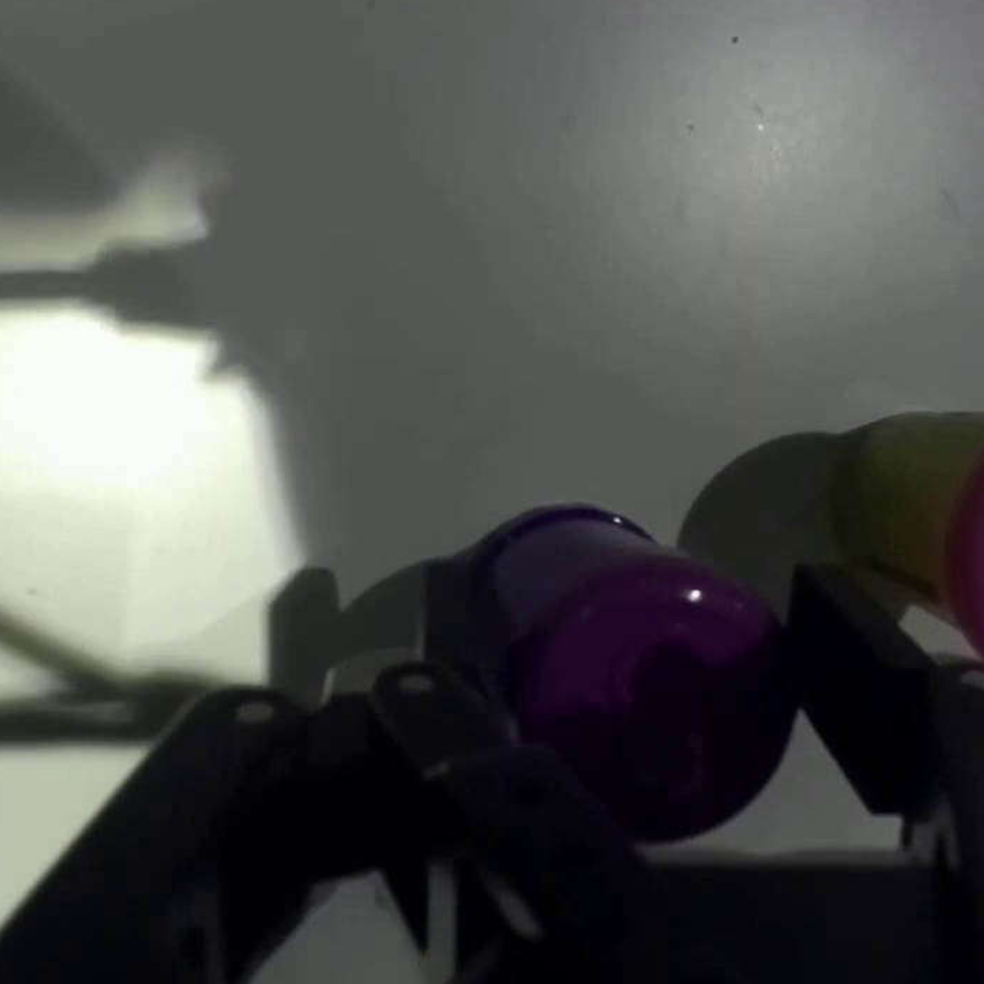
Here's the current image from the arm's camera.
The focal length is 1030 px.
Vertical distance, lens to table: 19.7 centimeters
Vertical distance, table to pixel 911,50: 0.0 centimeters
